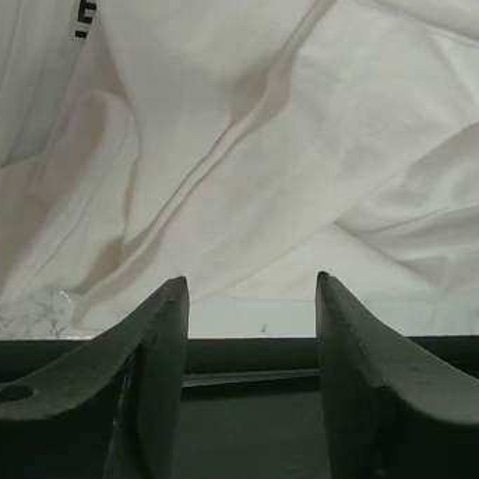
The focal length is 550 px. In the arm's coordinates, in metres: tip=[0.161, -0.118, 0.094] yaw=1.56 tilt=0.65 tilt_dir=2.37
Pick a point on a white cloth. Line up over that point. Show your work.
White cloth: at (285, 115)
Spot straight below the gripper: (147, 188)
Offset right in the picture ≈ 0.064 m
Offset up in the picture ≈ 0.024 m
Picture right, in the arm's axes = (cos(yaw), sin(yaw)) = (cos(1.56), sin(1.56)) = (0.011, 1.000)
Picture up, in the arm's axes = (-sin(yaw), cos(yaw)) = (-1.000, 0.011)
Move = offset right × picture right + offset up × picture up = 0.064 × (0.011, 1.000) + 0.024 × (-1.000, 0.011) = (-0.023, 0.064) m
Target = tip + move = (0.161, -0.118) + (-0.023, 0.064) = (0.138, -0.054) m
Length of the move = √((-0.023)² + 0.064²) = 0.068 m
Lined up to begin with (within 0.02 m)? 0.068 ≥ 0.02, so no
